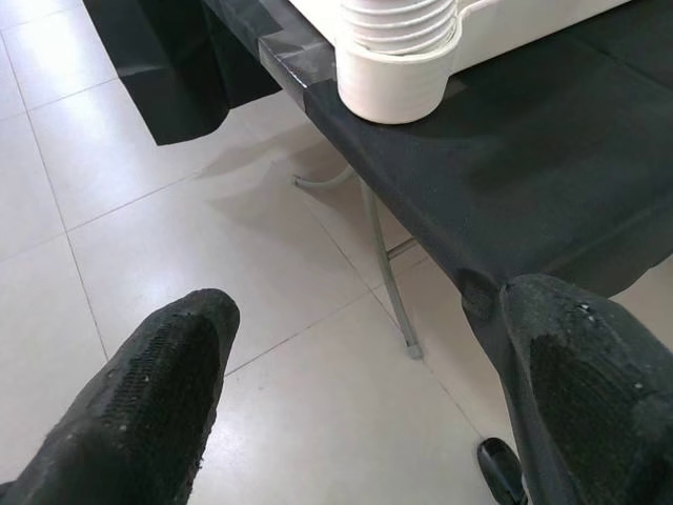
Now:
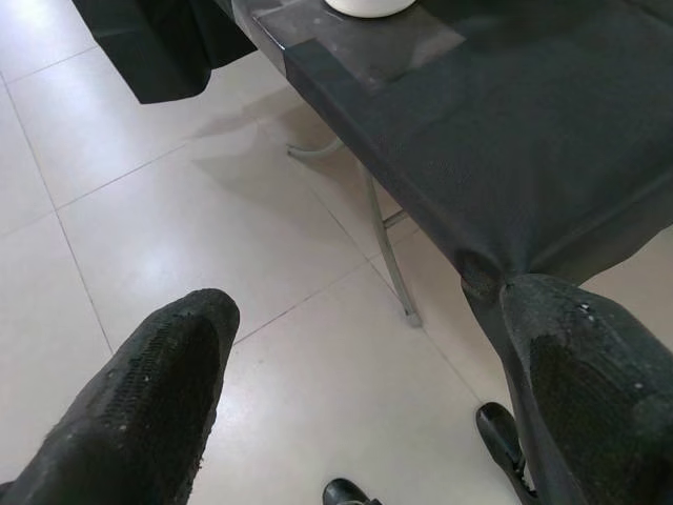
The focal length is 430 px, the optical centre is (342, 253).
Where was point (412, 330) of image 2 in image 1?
[413, 362]
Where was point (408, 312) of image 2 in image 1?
[409, 344]
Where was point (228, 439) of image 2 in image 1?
[225, 467]
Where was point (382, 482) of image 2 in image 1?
out of view
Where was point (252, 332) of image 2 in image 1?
[253, 359]
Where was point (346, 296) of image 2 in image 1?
[348, 325]
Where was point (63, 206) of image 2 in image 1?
[74, 228]
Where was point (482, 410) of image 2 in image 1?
[483, 446]
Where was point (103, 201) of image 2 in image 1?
[113, 224]
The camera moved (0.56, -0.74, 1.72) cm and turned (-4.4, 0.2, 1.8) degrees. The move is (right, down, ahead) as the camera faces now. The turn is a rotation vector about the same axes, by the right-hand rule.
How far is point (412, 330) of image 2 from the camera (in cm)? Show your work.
Same point in image 1: (413, 362)
Lens distortion: small
Corrected for the turn = (413, 362) rotated by (4.4, -0.2, -1.8) degrees = (413, 325)
Parallax in y = 325 - 330 = -5 px, too small to triangulate
Depth by eye: about 88.1 cm
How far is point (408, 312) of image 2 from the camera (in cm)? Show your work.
Same point in image 1: (409, 344)
Lens distortion: small
Corrected for the turn = (409, 344) rotated by (4.4, -0.2, -1.8) degrees = (409, 308)
Parallax in y = 308 - 312 = -4 px, too small to triangulate
Depth by eye: about 88.0 cm
